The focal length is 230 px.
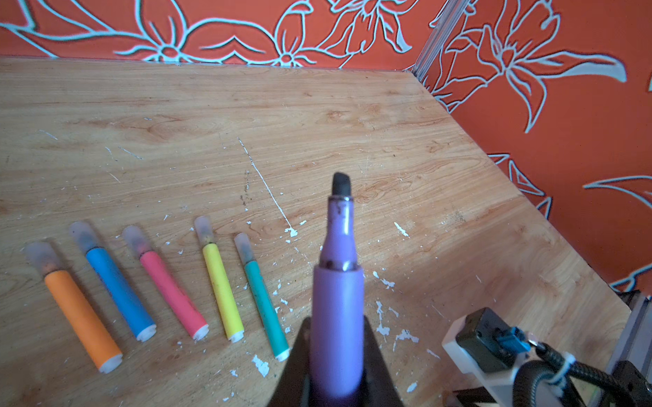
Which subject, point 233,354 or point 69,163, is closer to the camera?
point 233,354

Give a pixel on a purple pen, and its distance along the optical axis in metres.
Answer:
(337, 302), 0.062 metres

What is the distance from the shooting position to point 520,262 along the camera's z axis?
16.28 inches

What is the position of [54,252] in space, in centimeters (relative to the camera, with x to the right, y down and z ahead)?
(-26.0, 4.3, 23.1)

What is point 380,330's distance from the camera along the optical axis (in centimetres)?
28.5

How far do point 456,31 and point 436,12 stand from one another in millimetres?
79

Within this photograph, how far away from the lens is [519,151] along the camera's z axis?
0.591m

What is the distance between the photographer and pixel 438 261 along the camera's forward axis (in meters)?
0.363

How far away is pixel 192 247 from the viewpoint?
0.273 meters

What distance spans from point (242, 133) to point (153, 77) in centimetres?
17.8

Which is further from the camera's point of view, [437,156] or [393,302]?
[437,156]

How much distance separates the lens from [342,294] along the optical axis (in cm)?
6.2

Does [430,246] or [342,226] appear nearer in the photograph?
[342,226]

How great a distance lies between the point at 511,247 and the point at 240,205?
1.555 feet

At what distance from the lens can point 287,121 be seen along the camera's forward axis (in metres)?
0.430

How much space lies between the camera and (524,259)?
421mm

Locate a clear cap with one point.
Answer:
(203, 230)

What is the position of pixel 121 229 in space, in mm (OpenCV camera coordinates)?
(-224, 26, 261)

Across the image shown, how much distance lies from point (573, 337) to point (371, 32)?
69.6cm
